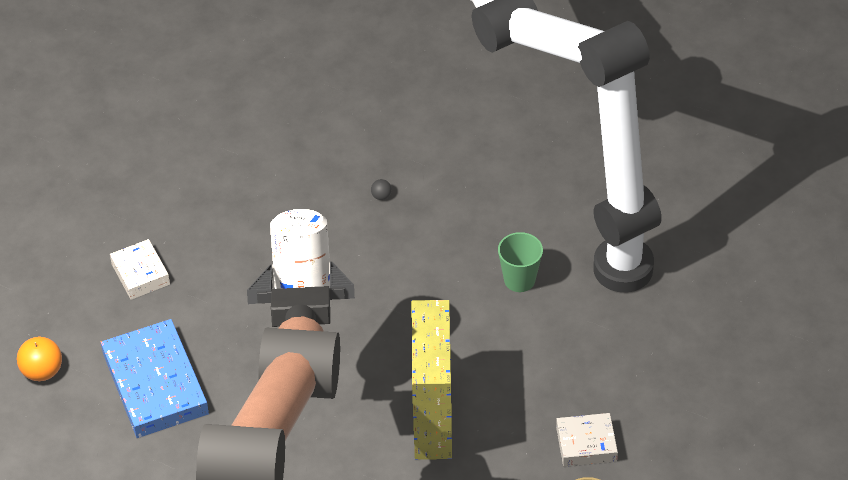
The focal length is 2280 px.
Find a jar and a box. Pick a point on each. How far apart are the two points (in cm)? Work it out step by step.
Jar: at (300, 249), depth ≈ 338.4 cm
Box: at (586, 439), depth ≈ 357.0 cm
Gap in the image plane ≈ 53.0 cm
Depth gap = 357.0 − 338.4 = 18.6 cm
Distance = √(gap in the image plane² + depth gap²) = √(53.0² + 18.6²) = 56.2 cm
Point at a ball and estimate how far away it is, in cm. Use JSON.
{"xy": [381, 189], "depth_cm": 390.3}
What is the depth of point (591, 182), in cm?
394.7
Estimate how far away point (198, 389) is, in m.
3.636
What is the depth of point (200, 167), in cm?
398.6
